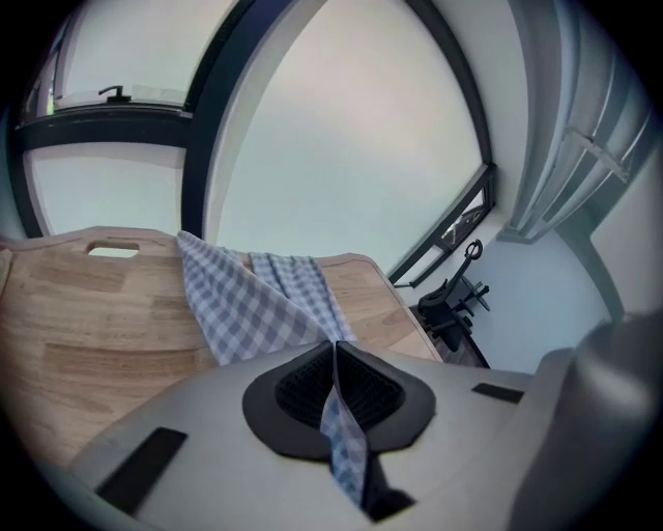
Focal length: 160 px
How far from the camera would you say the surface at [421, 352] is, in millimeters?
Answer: Roughly 337 mm.
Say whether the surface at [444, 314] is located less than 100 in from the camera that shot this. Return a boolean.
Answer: True
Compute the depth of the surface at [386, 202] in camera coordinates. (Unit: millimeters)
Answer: I'd say 880 mm.
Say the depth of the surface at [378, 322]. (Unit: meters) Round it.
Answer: The camera is 0.34 m from the surface at [378, 322].
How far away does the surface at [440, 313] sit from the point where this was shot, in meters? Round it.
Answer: It's 1.23 m away.
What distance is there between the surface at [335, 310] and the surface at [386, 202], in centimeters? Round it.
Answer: Close to 82 cm.
